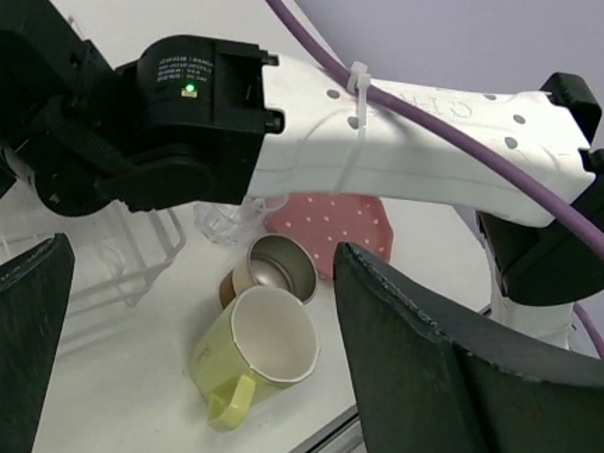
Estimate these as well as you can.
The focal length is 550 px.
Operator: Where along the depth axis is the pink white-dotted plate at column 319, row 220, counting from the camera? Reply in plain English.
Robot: Measured from the camera, the pink white-dotted plate at column 319, row 220 is 27 in away.
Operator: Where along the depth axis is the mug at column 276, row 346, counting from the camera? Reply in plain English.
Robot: Measured from the camera, the mug at column 276, row 346 is 19 in away.
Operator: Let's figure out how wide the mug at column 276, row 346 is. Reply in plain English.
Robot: The real-world width of the mug at column 276, row 346 is close to 3 in.
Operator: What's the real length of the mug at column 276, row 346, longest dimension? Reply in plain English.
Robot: The object referred to as the mug at column 276, row 346 is roughly 5 in long.
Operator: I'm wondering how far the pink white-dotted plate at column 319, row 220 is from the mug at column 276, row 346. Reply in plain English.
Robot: The mug at column 276, row 346 and the pink white-dotted plate at column 319, row 220 sit about 10 in from each other.
